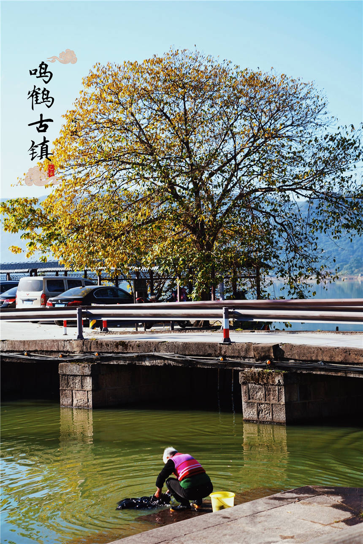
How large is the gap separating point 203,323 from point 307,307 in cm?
900

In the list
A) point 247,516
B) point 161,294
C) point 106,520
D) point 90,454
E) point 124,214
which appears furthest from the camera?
point 161,294

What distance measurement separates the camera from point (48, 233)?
831 inches

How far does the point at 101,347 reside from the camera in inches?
515

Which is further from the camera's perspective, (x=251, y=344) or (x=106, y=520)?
(x=251, y=344)

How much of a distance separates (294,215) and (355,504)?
14.6 m

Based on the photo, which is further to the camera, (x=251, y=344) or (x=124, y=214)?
(x=124, y=214)

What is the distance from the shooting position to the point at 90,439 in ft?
34.6

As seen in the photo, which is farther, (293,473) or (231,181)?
(231,181)

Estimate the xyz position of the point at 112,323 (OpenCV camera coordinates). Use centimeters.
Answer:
(-173, 130, 1516)

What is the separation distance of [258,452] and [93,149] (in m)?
12.8

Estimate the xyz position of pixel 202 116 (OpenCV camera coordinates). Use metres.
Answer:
(0.68, -4.97, 19.44)

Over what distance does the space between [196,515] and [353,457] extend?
3.33 meters

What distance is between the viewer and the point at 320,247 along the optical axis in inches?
775

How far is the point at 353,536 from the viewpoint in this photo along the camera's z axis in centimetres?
333

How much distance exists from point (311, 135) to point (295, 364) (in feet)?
36.7

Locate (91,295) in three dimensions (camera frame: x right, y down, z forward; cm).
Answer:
(-311, 80, 2105)

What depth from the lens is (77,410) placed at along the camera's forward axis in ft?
42.5

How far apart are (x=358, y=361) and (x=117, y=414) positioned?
5.27 meters

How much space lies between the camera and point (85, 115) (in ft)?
64.8

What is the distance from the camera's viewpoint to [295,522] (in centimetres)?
521

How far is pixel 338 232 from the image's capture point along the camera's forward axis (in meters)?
18.8

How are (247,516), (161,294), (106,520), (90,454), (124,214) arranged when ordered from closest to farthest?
1. (247,516)
2. (106,520)
3. (90,454)
4. (124,214)
5. (161,294)
